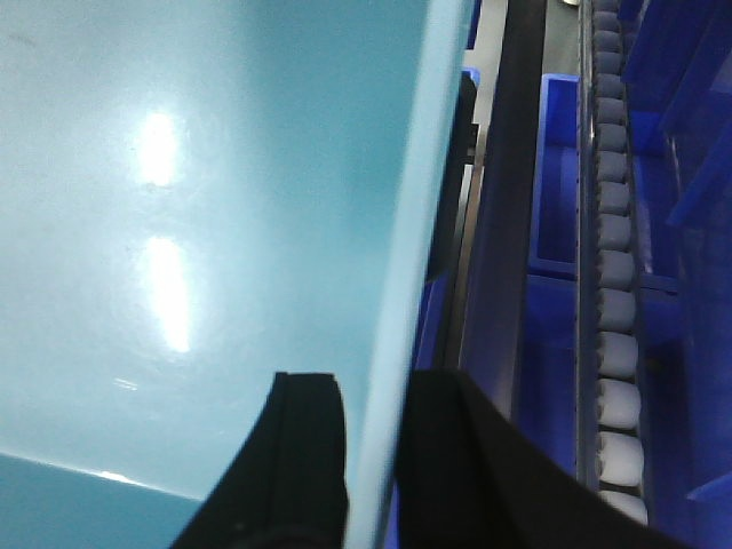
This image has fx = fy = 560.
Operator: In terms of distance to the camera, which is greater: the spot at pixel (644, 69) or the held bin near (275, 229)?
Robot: the spot at pixel (644, 69)
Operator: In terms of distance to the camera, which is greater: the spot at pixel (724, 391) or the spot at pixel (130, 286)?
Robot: the spot at pixel (724, 391)
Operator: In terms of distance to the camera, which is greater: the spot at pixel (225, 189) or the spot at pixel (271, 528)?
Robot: the spot at pixel (225, 189)
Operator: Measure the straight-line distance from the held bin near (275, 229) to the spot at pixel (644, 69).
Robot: That's roughly 48 centimeters.
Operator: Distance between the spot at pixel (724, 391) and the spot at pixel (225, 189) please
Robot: I get 28 centimeters.
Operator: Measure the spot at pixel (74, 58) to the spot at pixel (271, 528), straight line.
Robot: Around 19 centimeters.
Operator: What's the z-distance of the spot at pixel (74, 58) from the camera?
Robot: Approximately 20 centimeters.
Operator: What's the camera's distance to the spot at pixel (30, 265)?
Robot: The depth is 20 centimeters.
